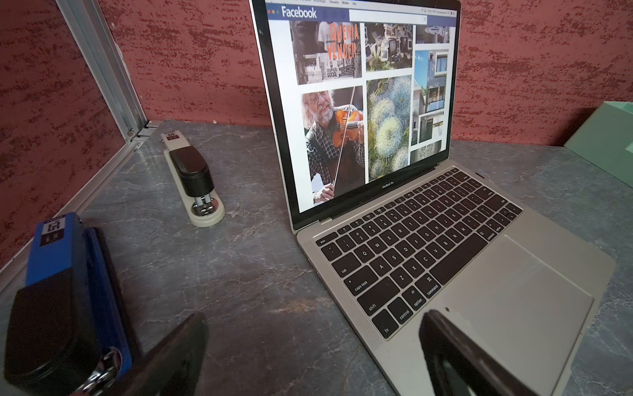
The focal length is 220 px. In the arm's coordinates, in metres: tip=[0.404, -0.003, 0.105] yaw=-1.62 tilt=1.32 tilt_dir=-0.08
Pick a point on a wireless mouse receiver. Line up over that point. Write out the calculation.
Wireless mouse receiver: at (480, 175)
Going straight down, the gripper lands at: (300, 380)
Offset right in the image ≈ 0.274 m
Offset up in the image ≈ 0.246 m
Image right, in the arm's axes = (cos(yaw), sin(yaw)) = (cos(-1.62), sin(-1.62)) = (-0.049, -0.999)
Image up, in the arm's axes = (-sin(yaw), cos(yaw)) = (0.999, -0.049)
Move = offset right × image right + offset up × image up = 0.274 × (-0.049, -0.999) + 0.246 × (0.999, -0.049) = (0.232, -0.286) m
New position = tip + move = (0.404, -0.003) + (0.232, -0.286) = (0.636, -0.289) m
Distance to move = √(0.232² + (-0.286)²) = 0.368 m
Already lined up (within 0.02 m)? 0.368 ≥ 0.02, so no
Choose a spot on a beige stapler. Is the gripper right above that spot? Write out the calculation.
Beige stapler: at (194, 180)
Going straight down, the gripper lands at: (300, 380)
Offset right in the image ≈ -0.111 m
Offset up in the image ≈ 0.131 m
Image right, in the arm's axes = (cos(yaw), sin(yaw)) = (cos(-1.62), sin(-1.62)) = (-0.049, -0.999)
Image up, in the arm's axes = (-sin(yaw), cos(yaw)) = (0.999, -0.049)
Move = offset right × image right + offset up × image up = -0.111 × (-0.049, -0.999) + 0.131 × (0.999, -0.049) = (0.136, 0.104) m
New position = tip + move = (0.404, -0.003) + (0.136, 0.104) = (0.540, 0.101) m
Distance to move = √(0.136² + 0.104²) = 0.171 m
Lined up (within 0.02 m)? 0.171 ≥ 0.02, so no
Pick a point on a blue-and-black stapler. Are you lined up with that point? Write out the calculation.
Blue-and-black stapler: at (65, 294)
Going straight down, the gripper lands at: (300, 380)
Offset right in the image ≈ -0.145 m
Offset up in the image ≈ 0.025 m
Image right, in the arm's axes = (cos(yaw), sin(yaw)) = (cos(-1.62), sin(-1.62)) = (-0.049, -0.999)
Image up, in the arm's axes = (-sin(yaw), cos(yaw)) = (0.999, -0.049)
Move = offset right × image right + offset up × image up = -0.145 × (-0.049, -0.999) + 0.025 × (0.999, -0.049) = (0.032, 0.144) m
New position = tip + move = (0.404, -0.003) + (0.032, 0.144) = (0.436, 0.141) m
Distance to move = √(0.032² + 0.144²) = 0.148 m
Lined up (within 0.02 m)? 0.148 ≥ 0.02, so no
